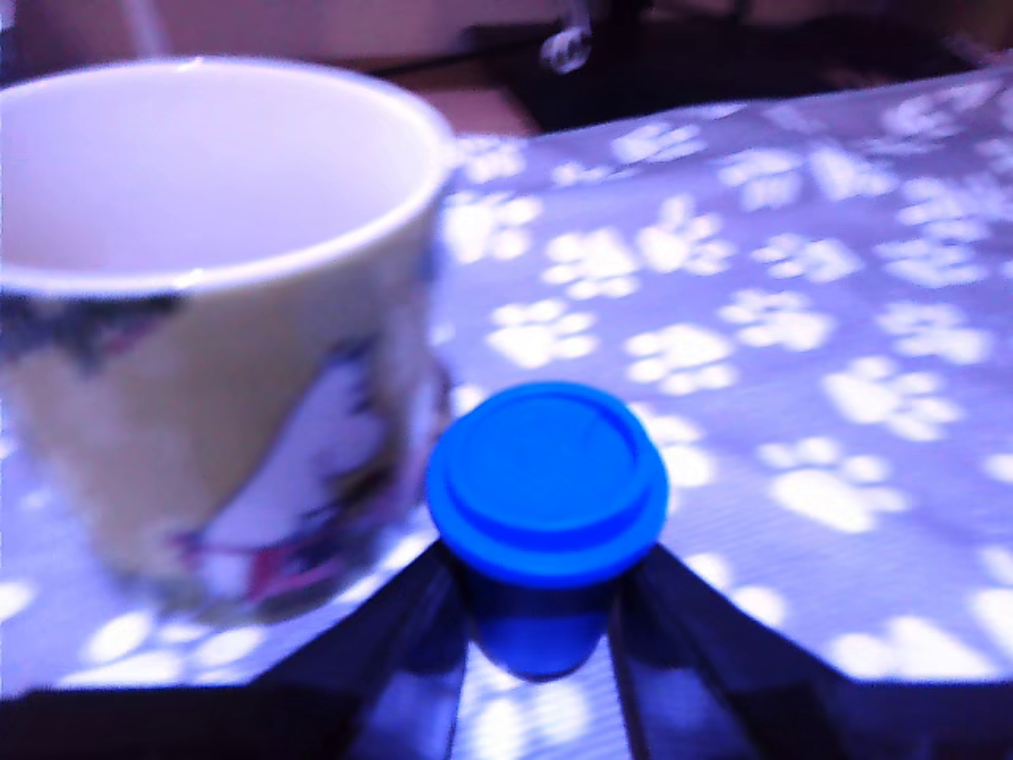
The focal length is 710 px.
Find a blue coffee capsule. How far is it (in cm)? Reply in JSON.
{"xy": [546, 491], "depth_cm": 9.9}
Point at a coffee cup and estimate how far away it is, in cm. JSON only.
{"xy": [204, 317], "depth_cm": 8.8}
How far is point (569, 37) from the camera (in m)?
0.367
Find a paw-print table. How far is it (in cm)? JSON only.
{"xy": [822, 317], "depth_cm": 22.6}
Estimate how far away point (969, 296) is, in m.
0.239
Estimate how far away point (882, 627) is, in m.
0.141
